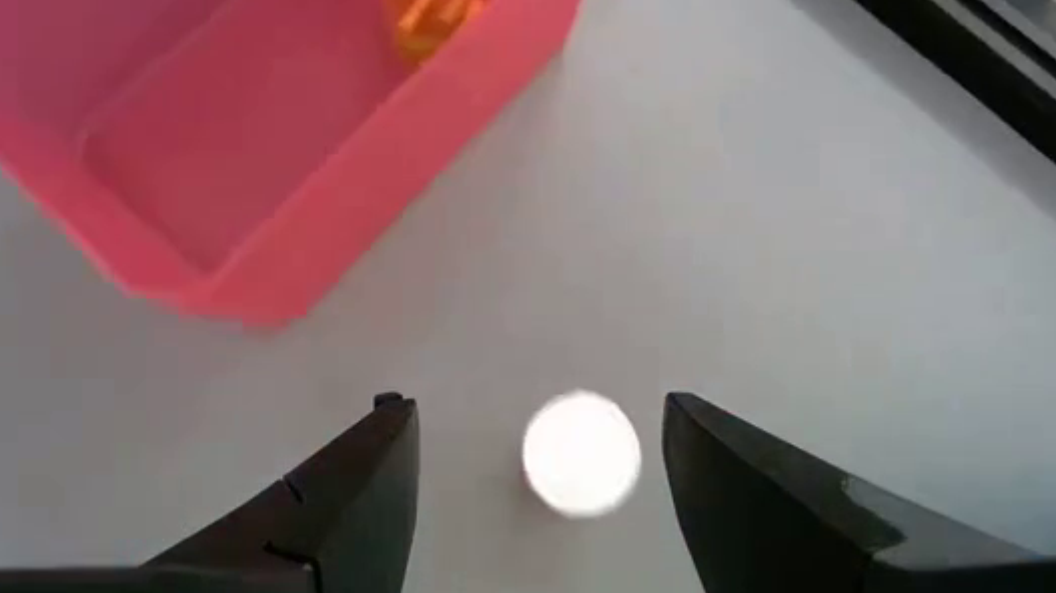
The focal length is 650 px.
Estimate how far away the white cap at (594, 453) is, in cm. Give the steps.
Actual size ≈ 2.6 cm
Opposite edges: (521, 453), (640, 453)
Apparent size = 640 − 521 = 119 px
Distance = focal length × actual size ÷ apparent size = 650 × 2.6 ÷ 119 = 14.2 cm
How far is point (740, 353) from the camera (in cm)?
20.6
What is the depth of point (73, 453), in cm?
20.3
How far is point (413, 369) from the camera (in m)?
0.208
